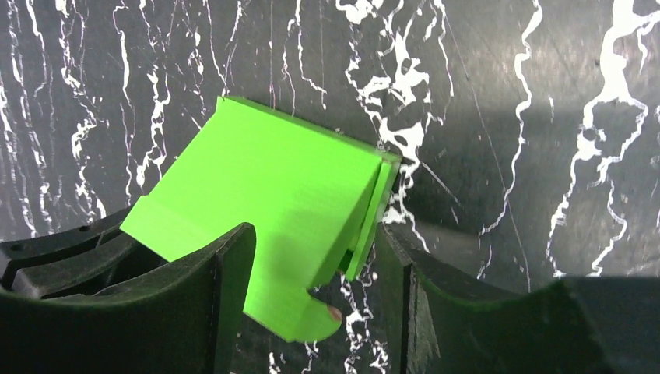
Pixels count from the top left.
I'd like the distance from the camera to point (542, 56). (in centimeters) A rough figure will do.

17

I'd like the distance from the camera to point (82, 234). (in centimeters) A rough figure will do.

20

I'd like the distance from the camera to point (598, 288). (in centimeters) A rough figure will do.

3

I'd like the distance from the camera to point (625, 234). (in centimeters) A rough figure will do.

17

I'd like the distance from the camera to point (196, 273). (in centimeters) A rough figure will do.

9

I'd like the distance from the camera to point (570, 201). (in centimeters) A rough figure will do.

17

